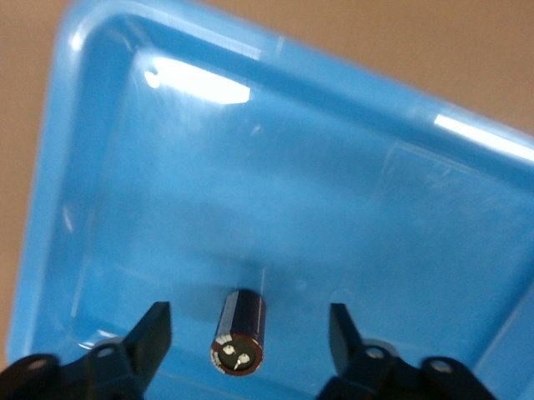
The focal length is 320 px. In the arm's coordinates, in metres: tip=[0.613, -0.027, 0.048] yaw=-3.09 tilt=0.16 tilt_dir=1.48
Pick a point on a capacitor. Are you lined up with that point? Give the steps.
Capacitor: at (236, 353)
Where the gripper would land: (256, 275)
Offset right in the picture: about -0.009 m
Offset up in the picture: about -0.024 m
Picture right, in the arm's axes = (cos(yaw), sin(yaw)) = (cos(-3.09), sin(-3.09)) = (-0.999, -0.052)
Picture up, in the arm's axes = (-sin(yaw), cos(yaw)) = (0.052, -0.999)
Move = offset right * picture right + offset up * picture up = -0.009 * (-0.999, -0.052) + (-0.024) * (0.052, -0.999) = (0.008, 0.024) m
New position = tip + move = (0.613, -0.027) + (0.008, 0.024) = (0.621, -0.003) m
Distance to move = sqrt(0.008^2 + 0.024^2) = 0.025 m
Lined up (within 0.02 m)? 0.025 >= 0.02, so no
